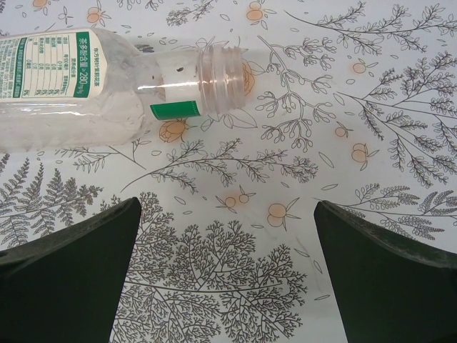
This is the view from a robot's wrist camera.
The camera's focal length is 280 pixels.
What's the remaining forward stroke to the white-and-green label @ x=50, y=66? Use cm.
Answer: Roughly 6.2 centimetres
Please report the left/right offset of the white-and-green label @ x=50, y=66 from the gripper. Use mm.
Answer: 99 millimetres left
